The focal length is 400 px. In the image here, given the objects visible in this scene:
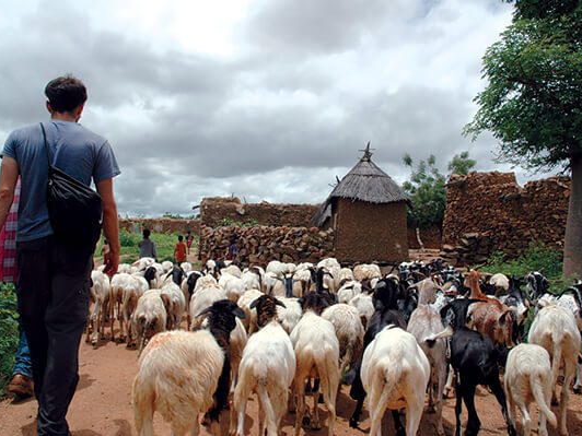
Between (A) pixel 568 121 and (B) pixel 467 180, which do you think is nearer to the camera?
(A) pixel 568 121

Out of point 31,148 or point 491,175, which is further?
point 491,175

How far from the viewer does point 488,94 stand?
1057 centimetres

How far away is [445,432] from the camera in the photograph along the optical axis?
4345 mm

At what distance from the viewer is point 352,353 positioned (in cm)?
507

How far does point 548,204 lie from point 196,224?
2442 cm

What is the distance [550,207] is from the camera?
1470cm

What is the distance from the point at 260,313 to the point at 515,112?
30.2 ft

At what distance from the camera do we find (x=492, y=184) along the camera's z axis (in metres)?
17.7

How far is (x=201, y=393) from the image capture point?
3.06 meters

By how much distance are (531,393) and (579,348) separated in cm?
128

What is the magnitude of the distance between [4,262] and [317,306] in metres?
3.43

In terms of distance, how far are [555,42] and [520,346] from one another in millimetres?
8865

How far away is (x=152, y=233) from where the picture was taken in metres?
31.1

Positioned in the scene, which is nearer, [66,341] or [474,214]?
[66,341]

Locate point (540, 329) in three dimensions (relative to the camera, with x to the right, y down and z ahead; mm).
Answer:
(2877, 1286, 4609)

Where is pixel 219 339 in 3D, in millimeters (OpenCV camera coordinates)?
(-676, 1146, 3758)

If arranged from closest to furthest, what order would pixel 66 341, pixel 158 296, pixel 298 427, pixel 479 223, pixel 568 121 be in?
1. pixel 66 341
2. pixel 298 427
3. pixel 158 296
4. pixel 568 121
5. pixel 479 223

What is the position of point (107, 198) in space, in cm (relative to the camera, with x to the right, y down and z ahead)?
(-128, -14, 277)

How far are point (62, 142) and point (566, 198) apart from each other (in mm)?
16184

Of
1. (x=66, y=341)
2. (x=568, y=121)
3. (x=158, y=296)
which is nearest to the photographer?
(x=66, y=341)

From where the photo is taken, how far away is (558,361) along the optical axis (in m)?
4.42

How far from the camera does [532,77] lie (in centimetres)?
984
